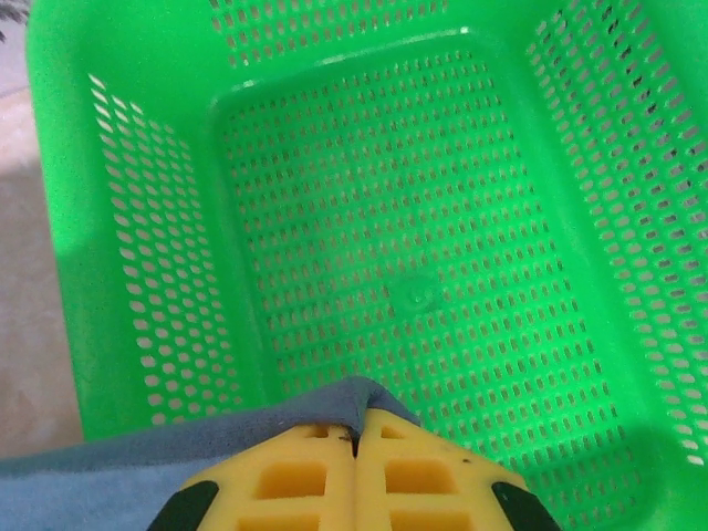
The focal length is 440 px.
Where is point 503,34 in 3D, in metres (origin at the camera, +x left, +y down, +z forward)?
(-0.090, -0.142, 0.259)

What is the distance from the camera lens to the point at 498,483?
6.2 cm

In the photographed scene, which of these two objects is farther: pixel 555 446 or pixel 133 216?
pixel 555 446

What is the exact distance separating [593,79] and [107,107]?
0.231 meters

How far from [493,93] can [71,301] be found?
0.798 feet

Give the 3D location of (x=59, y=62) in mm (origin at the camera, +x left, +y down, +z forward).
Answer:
(117, -82, 171)

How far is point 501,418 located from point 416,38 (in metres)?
0.227

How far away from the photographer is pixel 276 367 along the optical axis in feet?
0.776

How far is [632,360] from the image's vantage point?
0.227 metres

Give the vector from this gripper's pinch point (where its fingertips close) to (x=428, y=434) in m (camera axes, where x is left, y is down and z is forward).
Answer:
(-0.013, -0.005, -0.014)

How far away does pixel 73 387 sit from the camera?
24.5 centimetres

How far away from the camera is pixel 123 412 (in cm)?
14.9

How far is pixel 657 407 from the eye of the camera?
0.219 meters

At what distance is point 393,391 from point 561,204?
142 mm

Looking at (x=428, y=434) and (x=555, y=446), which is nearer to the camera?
(x=428, y=434)

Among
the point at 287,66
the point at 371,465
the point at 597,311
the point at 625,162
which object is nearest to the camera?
the point at 371,465

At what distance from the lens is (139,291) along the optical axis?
0.175m

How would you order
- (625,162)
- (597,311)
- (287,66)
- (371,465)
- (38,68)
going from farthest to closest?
(287,66) → (597,311) → (625,162) → (38,68) → (371,465)

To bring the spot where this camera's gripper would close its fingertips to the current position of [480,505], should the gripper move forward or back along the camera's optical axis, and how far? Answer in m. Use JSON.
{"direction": "back", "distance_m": 0.035}

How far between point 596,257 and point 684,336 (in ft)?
0.186

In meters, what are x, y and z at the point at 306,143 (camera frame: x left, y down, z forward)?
(0.028, -0.076, 0.259)

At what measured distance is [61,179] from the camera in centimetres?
15.7

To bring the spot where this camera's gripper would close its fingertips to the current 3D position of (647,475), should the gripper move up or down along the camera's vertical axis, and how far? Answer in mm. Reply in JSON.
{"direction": "down", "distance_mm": 71}

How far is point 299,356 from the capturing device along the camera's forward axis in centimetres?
23.8

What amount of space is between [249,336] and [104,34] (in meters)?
0.156

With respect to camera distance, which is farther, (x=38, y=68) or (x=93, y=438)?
(x=38, y=68)

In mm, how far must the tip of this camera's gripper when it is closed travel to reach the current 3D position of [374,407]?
7
